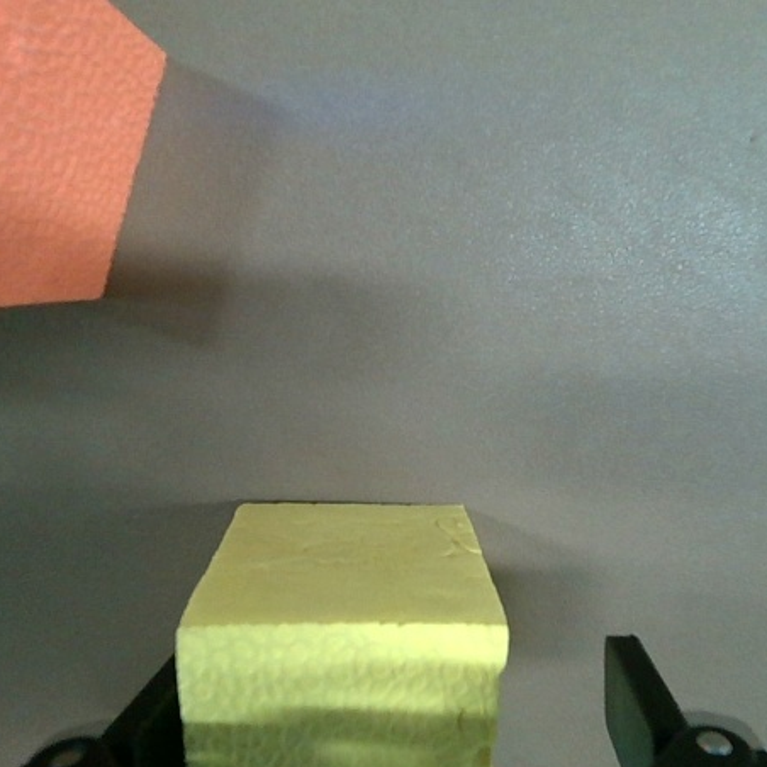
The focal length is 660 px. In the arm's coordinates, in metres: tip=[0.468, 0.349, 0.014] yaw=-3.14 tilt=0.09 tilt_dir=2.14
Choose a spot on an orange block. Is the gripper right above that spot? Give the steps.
Orange block: pixel (33, 92)
Spot straight below the gripper: (413, 649)
Gap right in the picture ≈ -0.061 m
Gap up in the picture ≈ 0.122 m
Picture right, in the arm's axes = (cos(yaw), sin(yaw)) = (cos(-3.14), sin(-3.14)) = (-1.000, -0.002)
Picture up, in the arm's axes = (-sin(yaw), cos(yaw)) = (0.002, -1.000)
Move = gap right · picture right + gap up · picture up = -0.061 · (-1.000, -0.002) + 0.122 · (0.002, -1.000) = (0.061, -0.122) m
Target = tip + move = (0.468, 0.349) + (0.061, -0.122) = (0.529, 0.227) m
Distance to move = √(0.061² + (-0.122)²) = 0.136 m
Lined up (within 0.02 m)? 0.136 ≥ 0.02, so no
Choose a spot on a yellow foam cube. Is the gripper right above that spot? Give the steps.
Yellow foam cube: pixel (345, 635)
Spot straight below the gripper: (413, 649)
Gap right in the picture ≈ -0.010 m
Gap up in the picture ≈ 0.032 m
Picture right, in the arm's axes = (cos(yaw), sin(yaw)) = (cos(-3.14), sin(-3.14)) = (-1.000, -0.002)
Picture up, in the arm's axes = (-sin(yaw), cos(yaw)) = (0.002, -1.000)
Move = gap right · picture right + gap up · picture up = -0.010 · (-1.000, -0.002) + 0.032 · (0.002, -1.000) = (0.010, -0.032) m
Target = tip + move = (0.468, 0.349) + (0.010, -0.032) = (0.478, 0.317) m
Distance to move = √(0.010² + (-0.032)²) = 0.034 m
Lined up (within 0.02 m)? 0.034 ≥ 0.02, so no
